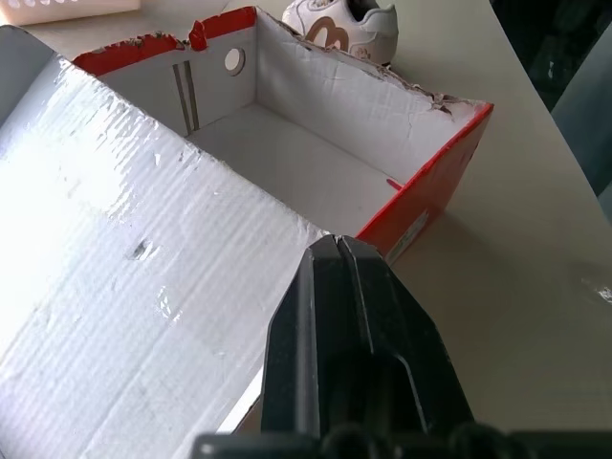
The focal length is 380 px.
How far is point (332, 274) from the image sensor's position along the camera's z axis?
0.072 meters

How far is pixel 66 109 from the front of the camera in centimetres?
15.0

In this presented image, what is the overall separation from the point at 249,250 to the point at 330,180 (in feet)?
0.386

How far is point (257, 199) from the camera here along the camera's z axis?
117mm

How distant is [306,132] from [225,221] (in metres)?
0.143

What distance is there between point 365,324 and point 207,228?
69 millimetres

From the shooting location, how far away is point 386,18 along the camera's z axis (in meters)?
0.271

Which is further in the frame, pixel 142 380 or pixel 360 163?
pixel 360 163

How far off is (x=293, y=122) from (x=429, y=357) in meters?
0.214

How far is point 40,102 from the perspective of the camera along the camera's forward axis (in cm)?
15.4

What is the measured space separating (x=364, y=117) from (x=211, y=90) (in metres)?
0.097

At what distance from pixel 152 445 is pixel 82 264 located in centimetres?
6.0

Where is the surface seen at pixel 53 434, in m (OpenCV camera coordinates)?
(-0.072, 0.058, 0.106)

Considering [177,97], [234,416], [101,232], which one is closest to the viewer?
[234,416]

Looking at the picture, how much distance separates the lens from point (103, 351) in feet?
0.360

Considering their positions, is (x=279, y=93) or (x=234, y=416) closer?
(x=234, y=416)

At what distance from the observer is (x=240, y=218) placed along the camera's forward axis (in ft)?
0.381

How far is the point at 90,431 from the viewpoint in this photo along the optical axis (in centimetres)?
10.4

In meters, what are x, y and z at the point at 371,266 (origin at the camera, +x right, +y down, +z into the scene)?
(0.013, 0.007, 0.074)

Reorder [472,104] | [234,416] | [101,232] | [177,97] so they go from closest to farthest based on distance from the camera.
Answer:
1. [234,416]
2. [101,232]
3. [472,104]
4. [177,97]

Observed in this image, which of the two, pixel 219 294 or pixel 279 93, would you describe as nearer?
pixel 219 294

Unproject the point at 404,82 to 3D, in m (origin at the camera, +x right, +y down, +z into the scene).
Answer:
(0.049, -0.075, 0.190)

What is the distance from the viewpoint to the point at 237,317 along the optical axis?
105 mm
